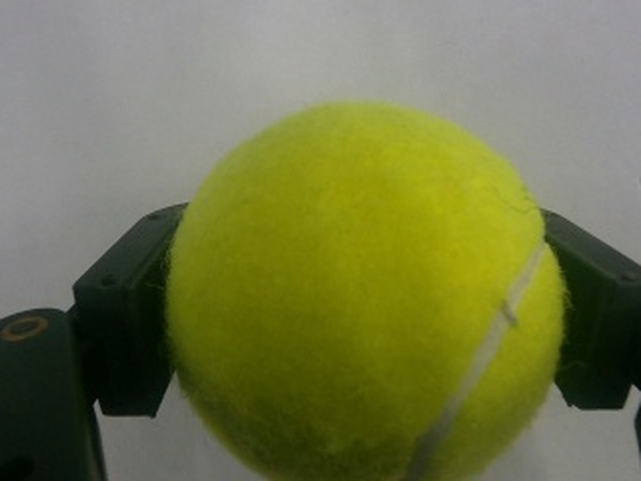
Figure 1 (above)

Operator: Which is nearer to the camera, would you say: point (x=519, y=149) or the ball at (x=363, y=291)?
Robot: the ball at (x=363, y=291)
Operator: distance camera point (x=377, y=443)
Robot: 6.1 cm
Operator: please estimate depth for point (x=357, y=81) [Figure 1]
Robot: 12.0 cm
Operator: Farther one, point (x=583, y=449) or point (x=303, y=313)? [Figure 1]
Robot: point (x=583, y=449)
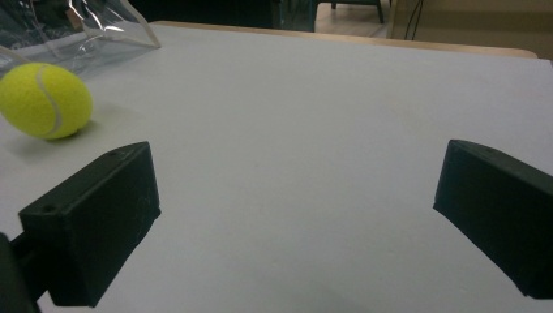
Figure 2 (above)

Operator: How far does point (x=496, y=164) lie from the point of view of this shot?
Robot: 6.9 cm
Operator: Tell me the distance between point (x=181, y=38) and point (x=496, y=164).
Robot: 53.8 cm
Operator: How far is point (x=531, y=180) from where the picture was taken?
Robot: 6.3 cm
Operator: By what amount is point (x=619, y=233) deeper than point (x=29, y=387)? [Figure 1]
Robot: 6.1 cm
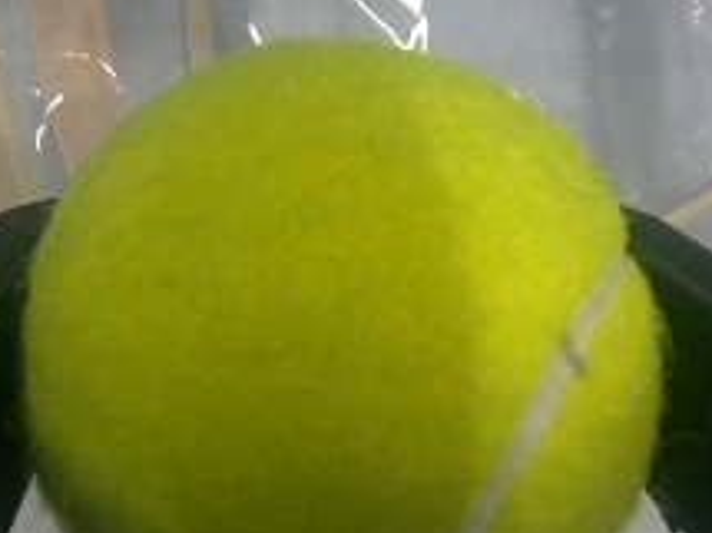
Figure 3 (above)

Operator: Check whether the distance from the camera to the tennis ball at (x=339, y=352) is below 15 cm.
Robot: yes
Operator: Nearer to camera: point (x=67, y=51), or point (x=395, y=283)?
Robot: point (x=395, y=283)
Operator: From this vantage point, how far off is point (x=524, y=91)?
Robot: 31.2 cm
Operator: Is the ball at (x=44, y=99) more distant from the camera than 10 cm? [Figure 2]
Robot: yes
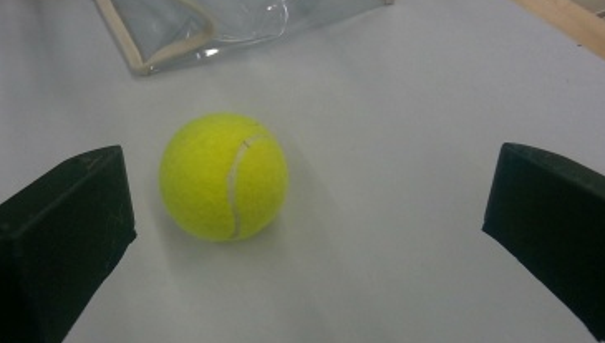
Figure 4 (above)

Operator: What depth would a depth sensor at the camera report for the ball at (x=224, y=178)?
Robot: 15.8 cm
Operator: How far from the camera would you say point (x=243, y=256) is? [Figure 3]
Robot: 6.5 cm
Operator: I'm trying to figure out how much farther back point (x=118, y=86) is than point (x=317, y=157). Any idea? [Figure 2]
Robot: 14.1 cm
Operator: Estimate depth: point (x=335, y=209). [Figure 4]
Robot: 22.2 cm
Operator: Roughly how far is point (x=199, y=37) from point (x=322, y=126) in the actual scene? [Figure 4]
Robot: 11.9 cm
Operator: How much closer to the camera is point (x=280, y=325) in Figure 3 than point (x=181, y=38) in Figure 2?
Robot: 44.6 cm
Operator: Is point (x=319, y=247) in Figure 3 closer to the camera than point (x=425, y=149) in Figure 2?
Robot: yes
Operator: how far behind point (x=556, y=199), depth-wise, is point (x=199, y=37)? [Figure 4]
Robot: 19.9 cm
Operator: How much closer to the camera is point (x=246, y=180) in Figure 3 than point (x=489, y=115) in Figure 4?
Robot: 20.6 cm
